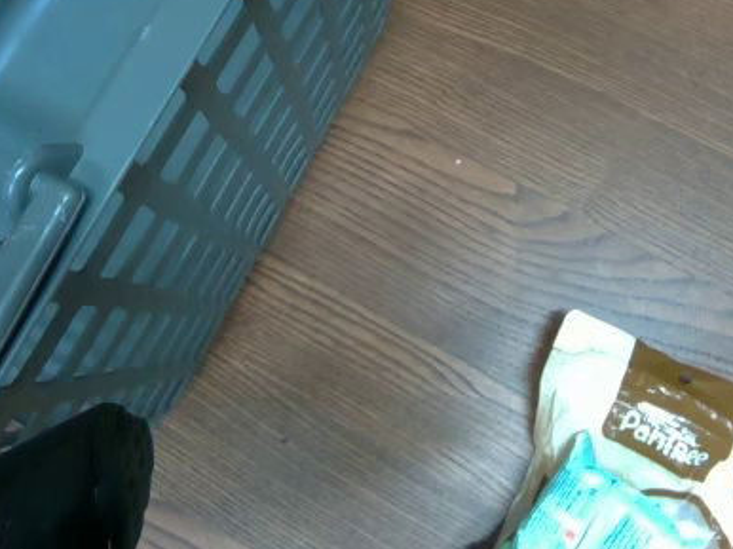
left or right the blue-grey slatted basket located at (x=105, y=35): left
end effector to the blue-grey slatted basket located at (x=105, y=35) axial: 36.3 cm
